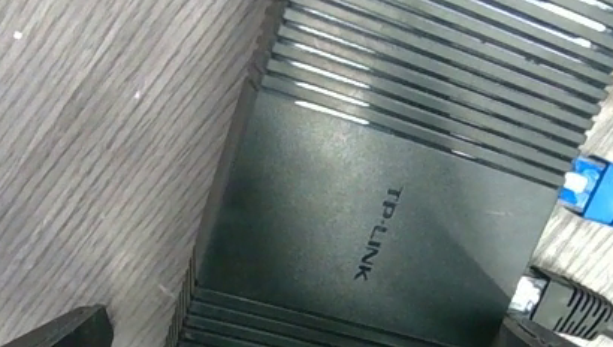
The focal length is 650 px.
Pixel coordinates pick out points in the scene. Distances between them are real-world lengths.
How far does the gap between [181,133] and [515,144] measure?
69mm

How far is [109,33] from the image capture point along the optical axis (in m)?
0.136

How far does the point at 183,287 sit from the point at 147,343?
0.078ft

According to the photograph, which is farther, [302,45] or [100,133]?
[100,133]

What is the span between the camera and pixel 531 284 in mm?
144

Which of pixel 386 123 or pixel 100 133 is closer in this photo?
pixel 386 123

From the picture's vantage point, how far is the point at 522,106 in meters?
0.122

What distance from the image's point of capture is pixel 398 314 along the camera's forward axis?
5.04 inches

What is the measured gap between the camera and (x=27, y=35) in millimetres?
133

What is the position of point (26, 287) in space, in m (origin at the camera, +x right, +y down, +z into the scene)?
(-0.064, 0.026, 0.145)

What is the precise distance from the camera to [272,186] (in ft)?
0.389

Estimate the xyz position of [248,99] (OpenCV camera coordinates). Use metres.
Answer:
(-0.011, -0.013, 0.122)

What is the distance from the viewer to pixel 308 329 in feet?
0.413

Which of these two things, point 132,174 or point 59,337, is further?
point 132,174

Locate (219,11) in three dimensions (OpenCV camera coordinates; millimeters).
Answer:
(-18, -33, 138)

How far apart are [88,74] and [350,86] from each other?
57mm

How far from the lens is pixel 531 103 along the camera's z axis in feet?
0.396

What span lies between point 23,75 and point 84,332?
0.054 meters

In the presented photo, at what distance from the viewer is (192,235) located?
148 mm

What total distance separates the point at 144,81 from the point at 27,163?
1.22 inches
